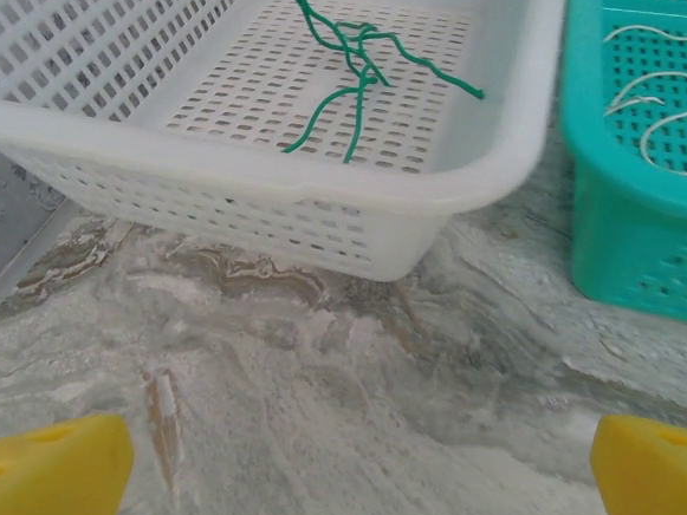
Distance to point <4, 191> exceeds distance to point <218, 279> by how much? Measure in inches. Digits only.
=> 2.2
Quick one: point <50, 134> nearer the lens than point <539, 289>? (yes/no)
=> Yes
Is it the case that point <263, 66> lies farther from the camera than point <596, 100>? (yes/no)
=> Yes
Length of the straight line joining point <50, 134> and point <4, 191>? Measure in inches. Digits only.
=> 7.5
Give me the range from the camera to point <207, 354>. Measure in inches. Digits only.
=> 8.5
